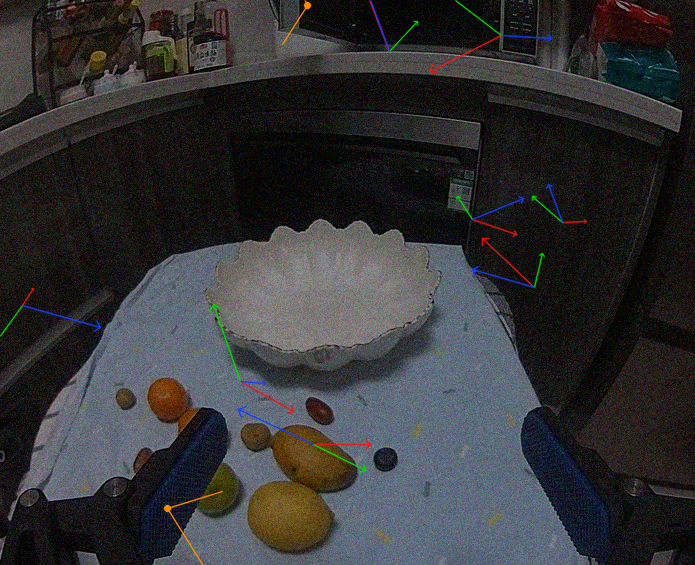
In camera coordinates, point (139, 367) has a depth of 38.4 cm.
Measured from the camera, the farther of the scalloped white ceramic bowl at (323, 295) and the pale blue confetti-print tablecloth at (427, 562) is the scalloped white ceramic bowl.
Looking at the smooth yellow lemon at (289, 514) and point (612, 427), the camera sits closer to the smooth yellow lemon at (289, 514).
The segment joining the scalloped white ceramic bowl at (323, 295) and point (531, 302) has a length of 43.1 cm.
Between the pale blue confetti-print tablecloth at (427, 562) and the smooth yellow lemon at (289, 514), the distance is 11.0 cm.
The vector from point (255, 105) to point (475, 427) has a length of 75.5 cm.
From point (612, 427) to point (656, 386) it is 14.6 cm.
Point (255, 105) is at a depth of 72.1 cm.
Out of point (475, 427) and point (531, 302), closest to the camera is point (475, 427).
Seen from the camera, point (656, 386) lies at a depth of 46.1 cm.
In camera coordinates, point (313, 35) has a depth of 55.2 cm.
